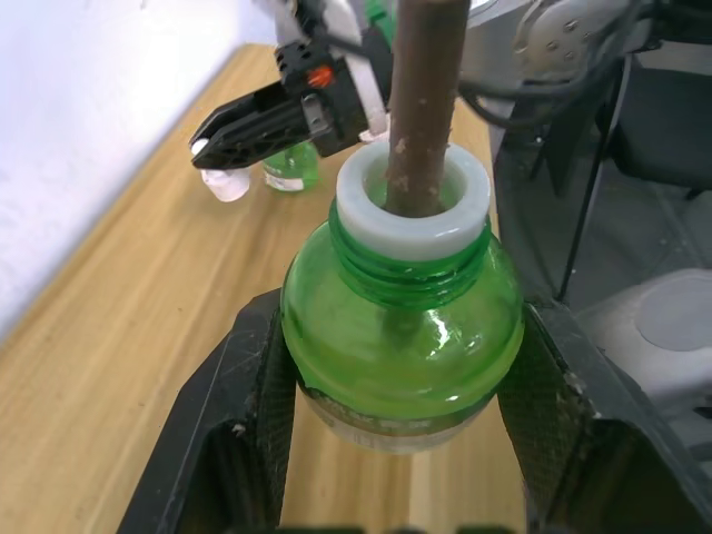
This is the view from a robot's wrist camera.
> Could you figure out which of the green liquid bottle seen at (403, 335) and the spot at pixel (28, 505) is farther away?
The spot at pixel (28, 505)
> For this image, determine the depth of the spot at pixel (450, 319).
64mm
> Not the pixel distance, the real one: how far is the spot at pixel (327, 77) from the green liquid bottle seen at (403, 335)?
190mm
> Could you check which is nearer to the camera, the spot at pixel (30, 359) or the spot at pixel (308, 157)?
The spot at pixel (30, 359)
